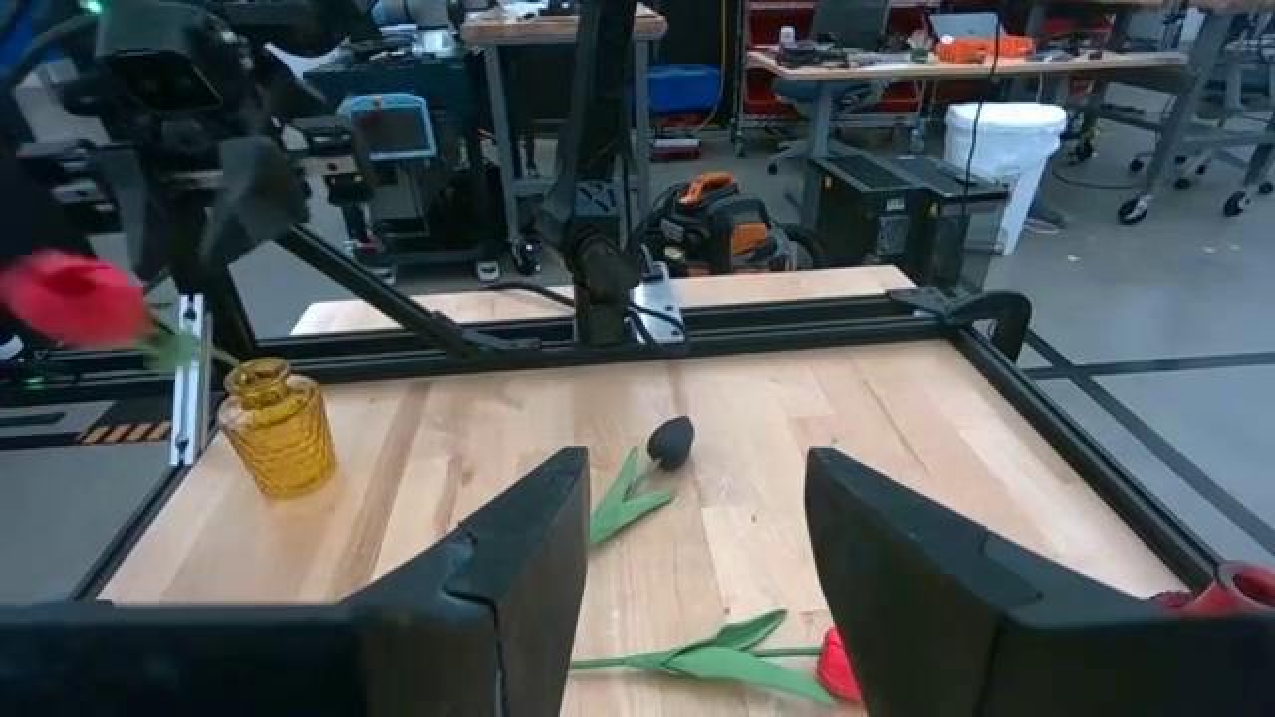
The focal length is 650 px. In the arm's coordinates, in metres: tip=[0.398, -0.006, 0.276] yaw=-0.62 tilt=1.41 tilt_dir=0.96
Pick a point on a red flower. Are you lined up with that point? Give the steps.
Red flower: at (833, 674)
Going straight down, the gripper lands: below the image
Error right in the image ≈ 0.079 m
Error up in the image ≈ 0.137 m
Image right, in the arm's axes = (cos(yaw), sin(yaw)) = (cos(-0.62), sin(-0.62)) = (0.814, -0.581)
Image up, in the arm's axes = (-sin(yaw), cos(yaw)) = (0.581, 0.814)
Move = error right × image right + error up × image up = 0.079 × (0.814, -0.581) + 0.137 × (0.581, 0.814) = (0.144, 0.066) m
New position = tip + move = (0.398, -0.006) + (0.144, 0.066) = (0.542, 0.060) m
Distance to move = √(0.144² + 0.066²) = 0.158 m
Lined up (within 0.02 m)? 0.158 ≥ 0.02, so no
